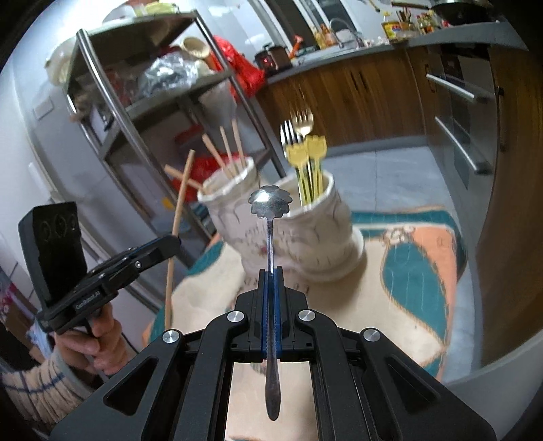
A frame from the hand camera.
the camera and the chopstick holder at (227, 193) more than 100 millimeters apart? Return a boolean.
true

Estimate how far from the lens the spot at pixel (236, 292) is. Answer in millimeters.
309 millimeters

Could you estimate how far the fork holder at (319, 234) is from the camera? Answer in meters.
0.200 meters

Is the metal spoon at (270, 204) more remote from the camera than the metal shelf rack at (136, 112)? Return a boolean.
false

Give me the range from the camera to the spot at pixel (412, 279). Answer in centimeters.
19.5 centimeters

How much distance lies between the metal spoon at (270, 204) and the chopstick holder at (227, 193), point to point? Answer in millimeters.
101 millimeters

